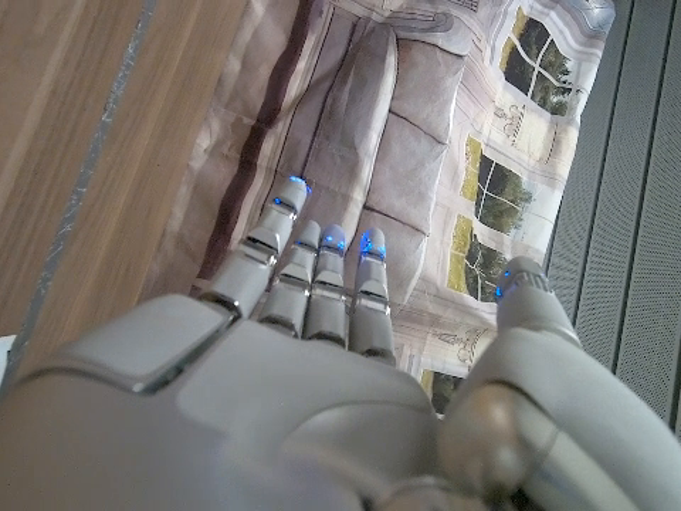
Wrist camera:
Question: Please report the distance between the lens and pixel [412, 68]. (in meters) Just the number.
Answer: 0.643

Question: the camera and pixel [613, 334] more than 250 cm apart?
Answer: no

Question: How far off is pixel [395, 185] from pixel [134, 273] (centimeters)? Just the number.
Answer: 45.7

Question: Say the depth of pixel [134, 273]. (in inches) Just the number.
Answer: 19.2

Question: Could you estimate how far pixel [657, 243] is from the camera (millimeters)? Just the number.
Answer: 1180

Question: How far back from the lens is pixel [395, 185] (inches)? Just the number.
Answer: 24.3

